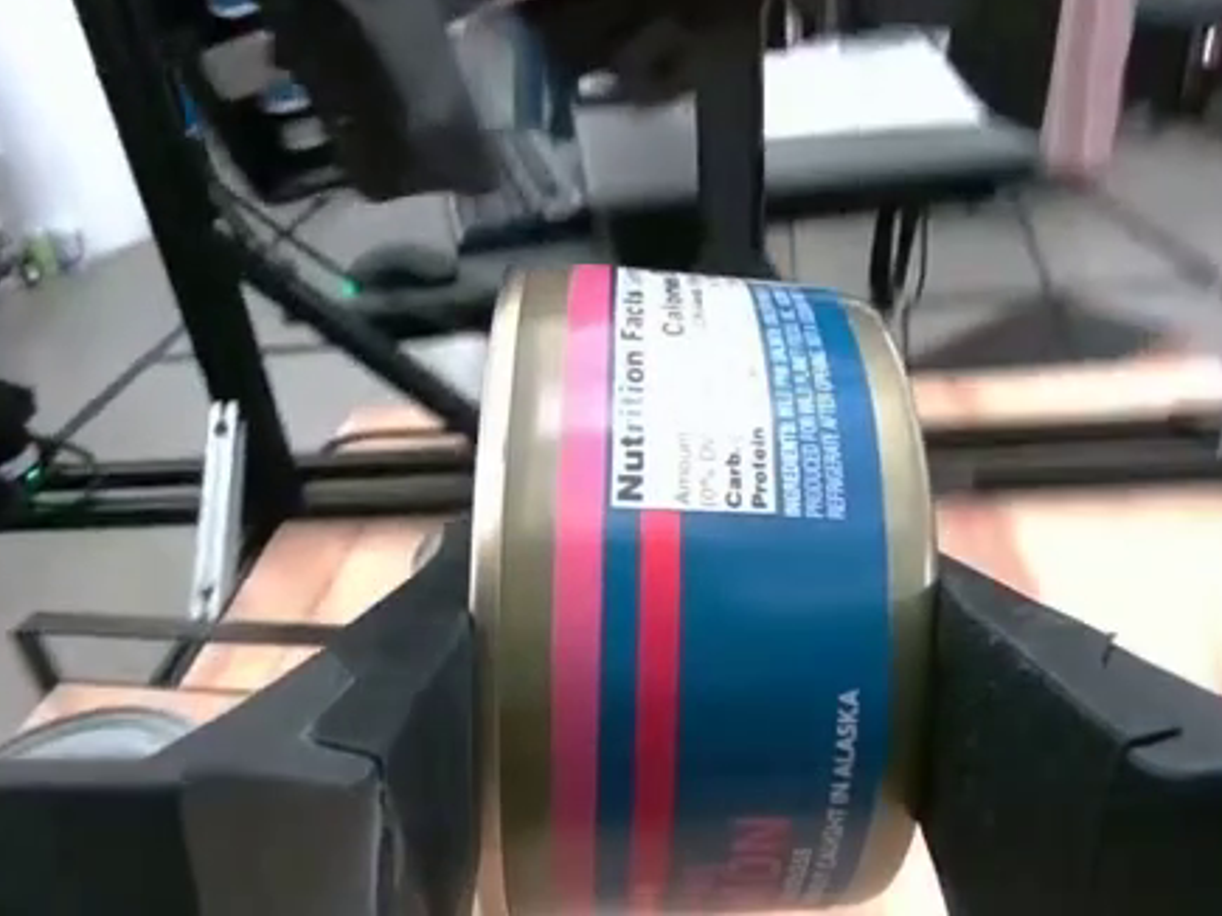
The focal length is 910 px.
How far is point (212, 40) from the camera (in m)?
0.17
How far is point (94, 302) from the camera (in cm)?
374.8
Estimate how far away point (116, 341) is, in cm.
333.4
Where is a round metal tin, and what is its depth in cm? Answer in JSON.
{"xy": [700, 580], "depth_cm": 8.5}
